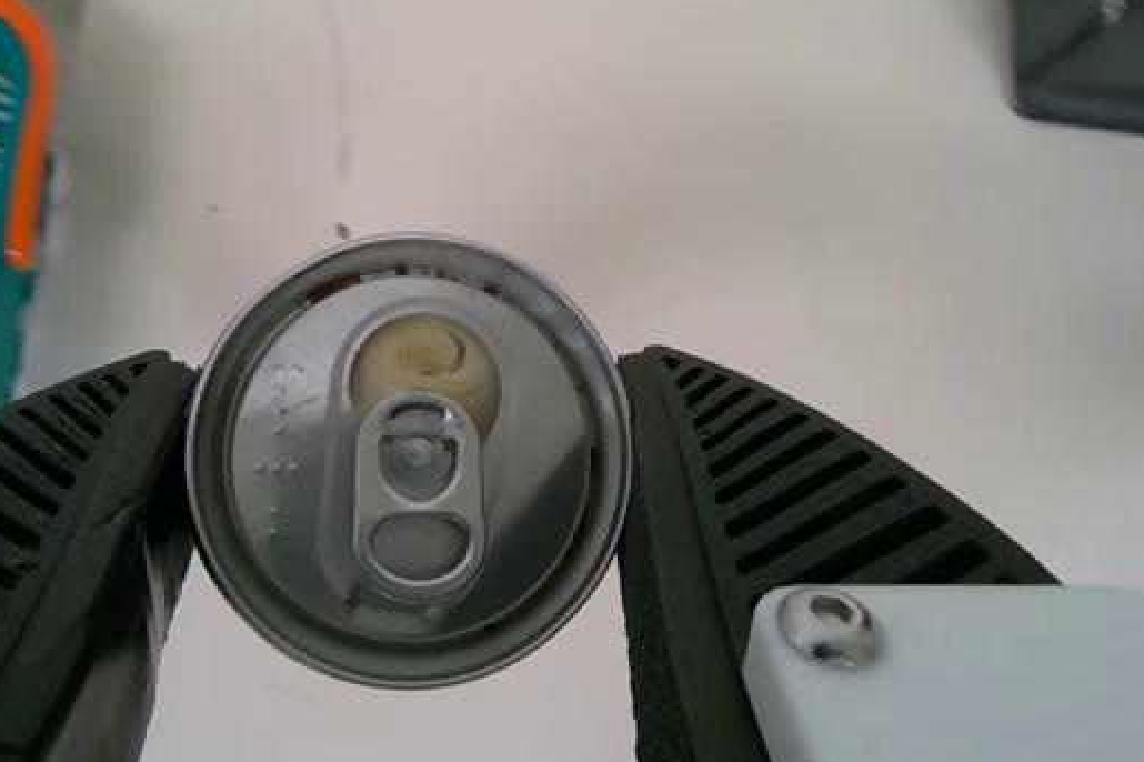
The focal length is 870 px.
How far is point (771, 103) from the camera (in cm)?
44.5
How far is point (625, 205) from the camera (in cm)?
41.8
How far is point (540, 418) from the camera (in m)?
0.111
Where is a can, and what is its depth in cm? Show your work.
Location: (409, 443)
Edge pixels: (408, 236), (408, 687)
Span in pixels = 687 - 236 = 451 px
True span ≈ 5.5 cm
Depth = focal length × true span / span in pixels = 870 × 5.5 / 451 = 10.6 cm
